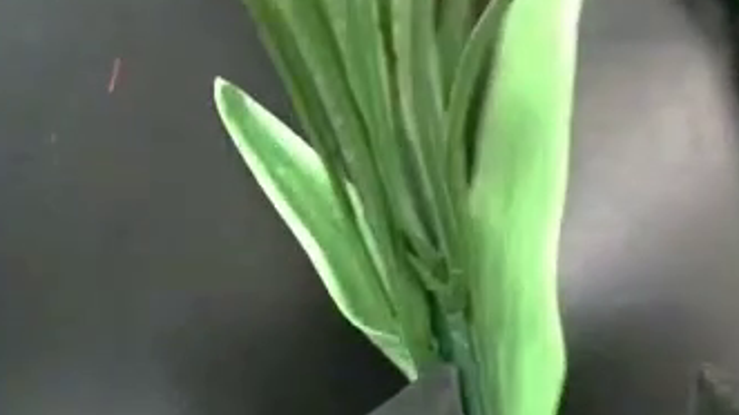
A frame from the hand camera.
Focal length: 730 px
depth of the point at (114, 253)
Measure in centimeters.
Roughly 13.0 cm from the viewpoint.
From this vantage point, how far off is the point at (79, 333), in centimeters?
It's 13.0 cm away.
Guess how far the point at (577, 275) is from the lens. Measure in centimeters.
Depth: 12.6 cm.
